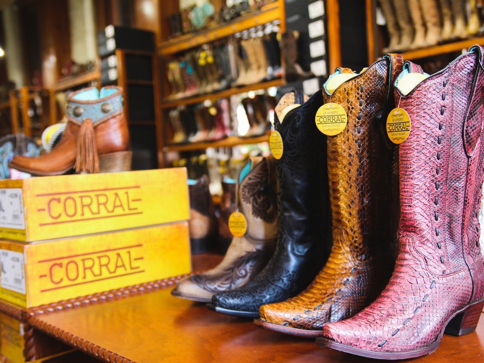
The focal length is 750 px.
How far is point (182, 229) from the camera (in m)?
1.511
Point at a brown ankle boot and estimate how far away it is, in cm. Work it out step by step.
Location: (86, 137)
Endpoints: (32, 174), (122, 109)
Apparent size = sqrt((122 - 32)**2 + (174 - 109)**2) = 111 px
True size ~ 21.9 cm
Distance from the camera = focal length * true size / apparent size = 750 * 21.9 / 111 = 148.0 cm
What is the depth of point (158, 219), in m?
1.484
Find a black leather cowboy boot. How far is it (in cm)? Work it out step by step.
Location: (292, 217)
Endpoints: (258, 315), (320, 92)
Apparent size = sqrt((320 - 258)**2 + (315 - 92)**2) = 231 px
True size ~ 35.0 cm
Distance from the camera = focal length * true size / apparent size = 750 * 35.0 / 231 = 113.6 cm
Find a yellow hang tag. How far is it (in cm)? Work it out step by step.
Location: (397, 125)
Endpoints: (397, 144), (398, 108)
Apparent size = sqrt((398 - 397)**2 + (144 - 108)**2) = 36 px
True size ~ 4.8 cm
Distance from the camera = focal length * true size / apparent size = 750 * 4.8 / 36 = 100.0 cm
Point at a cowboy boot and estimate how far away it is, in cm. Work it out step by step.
Location: (351, 211)
Endpoints: (318, 335), (386, 56)
Apparent size = sqrt((386 - 318)**2 + (335 - 56)**2) = 287 px
True size ~ 40.3 cm
Distance from the camera = focal length * true size / apparent size = 750 * 40.3 / 287 = 105.3 cm
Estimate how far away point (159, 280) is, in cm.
146.1
